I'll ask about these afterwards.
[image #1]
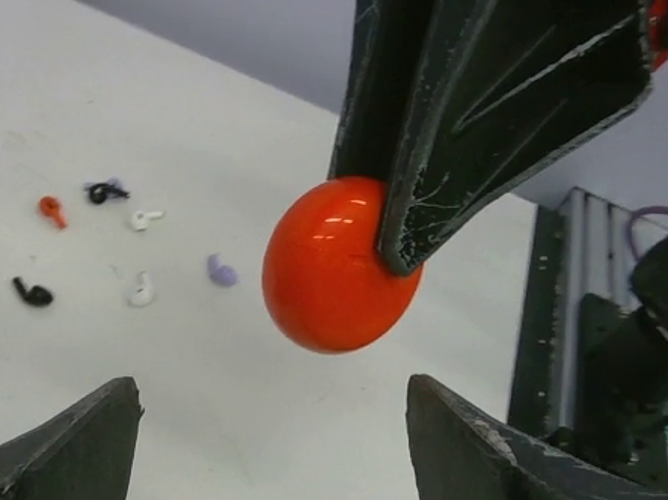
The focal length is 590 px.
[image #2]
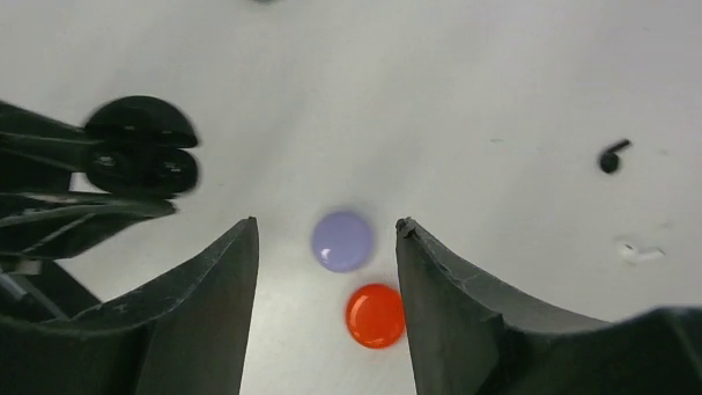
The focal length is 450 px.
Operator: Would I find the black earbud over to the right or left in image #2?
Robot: right
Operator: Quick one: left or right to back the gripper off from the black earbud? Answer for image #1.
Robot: right
